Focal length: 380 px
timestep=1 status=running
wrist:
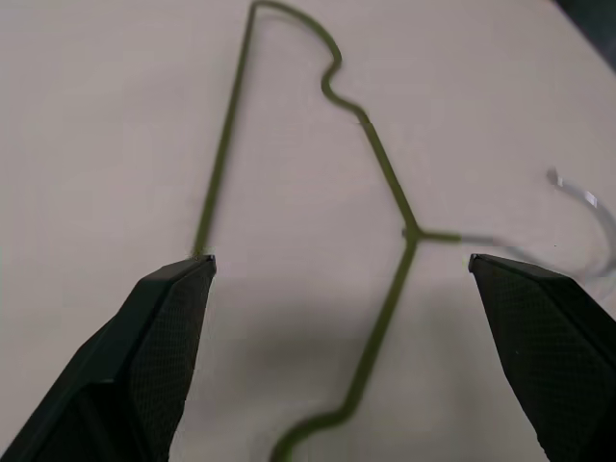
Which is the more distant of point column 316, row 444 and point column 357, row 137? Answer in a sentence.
Of the two, point column 316, row 444 and point column 357, row 137, the farther is point column 357, row 137.
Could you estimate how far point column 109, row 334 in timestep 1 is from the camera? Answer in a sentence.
From where the picture was taken, point column 109, row 334 in timestep 1 is about 64 mm away.
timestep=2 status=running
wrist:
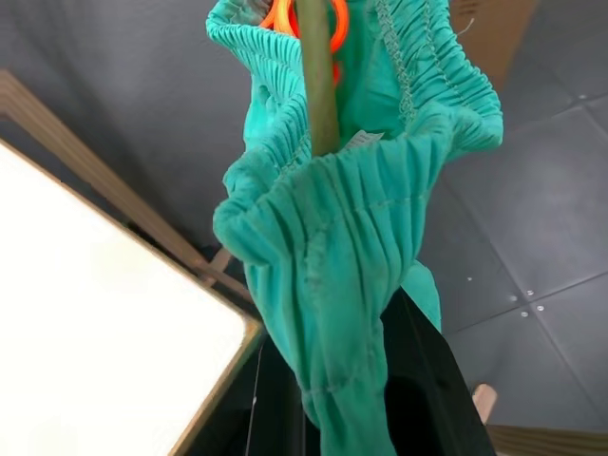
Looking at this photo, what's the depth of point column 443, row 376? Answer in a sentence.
From the viewpoint of this photo, point column 443, row 376 is 64 mm away.
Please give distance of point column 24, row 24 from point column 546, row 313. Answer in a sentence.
Between point column 24, row 24 and point column 546, row 313, the distance is 1139 mm.
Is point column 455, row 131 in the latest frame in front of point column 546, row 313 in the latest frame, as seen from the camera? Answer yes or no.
Yes
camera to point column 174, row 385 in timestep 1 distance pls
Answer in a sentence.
The depth of point column 174, row 385 in timestep 1 is 73 mm.
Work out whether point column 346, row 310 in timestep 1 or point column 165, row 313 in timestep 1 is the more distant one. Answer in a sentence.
Given point column 346, row 310 in timestep 1 and point column 165, row 313 in timestep 1, the farther one from the lens is point column 346, row 310 in timestep 1.
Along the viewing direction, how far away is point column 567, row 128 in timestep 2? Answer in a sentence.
The distance between the lens and point column 567, row 128 in timestep 2 is 1045 mm.
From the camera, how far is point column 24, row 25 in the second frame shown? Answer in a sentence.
The distance between the camera and point column 24, row 25 in the second frame shown comes out to 496 mm.
